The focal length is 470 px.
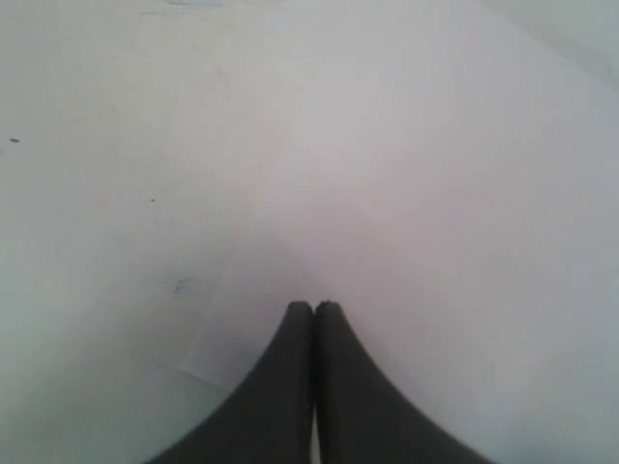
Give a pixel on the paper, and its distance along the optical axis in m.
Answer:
(416, 212), 0.167 m

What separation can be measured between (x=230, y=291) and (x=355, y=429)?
0.071 m

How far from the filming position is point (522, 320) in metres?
0.164

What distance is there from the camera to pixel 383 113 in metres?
0.182

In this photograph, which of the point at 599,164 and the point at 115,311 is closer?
the point at 115,311

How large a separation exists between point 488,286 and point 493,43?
12.4 cm

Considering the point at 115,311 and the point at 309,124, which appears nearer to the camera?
the point at 115,311

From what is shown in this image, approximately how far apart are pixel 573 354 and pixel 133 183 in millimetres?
155

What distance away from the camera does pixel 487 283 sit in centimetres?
16.5

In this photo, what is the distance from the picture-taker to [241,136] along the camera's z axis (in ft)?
0.506

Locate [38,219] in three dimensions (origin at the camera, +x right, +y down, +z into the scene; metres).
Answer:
(-0.068, 0.002, 0.121)

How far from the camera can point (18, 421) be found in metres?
0.103

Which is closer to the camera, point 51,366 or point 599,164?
point 51,366

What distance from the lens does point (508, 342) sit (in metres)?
0.158

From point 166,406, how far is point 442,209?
111 mm

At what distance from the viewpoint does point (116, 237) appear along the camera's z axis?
0.126 m

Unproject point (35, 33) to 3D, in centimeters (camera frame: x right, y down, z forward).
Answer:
(-8.1, -5.3, 14.4)

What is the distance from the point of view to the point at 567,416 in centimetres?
15.4
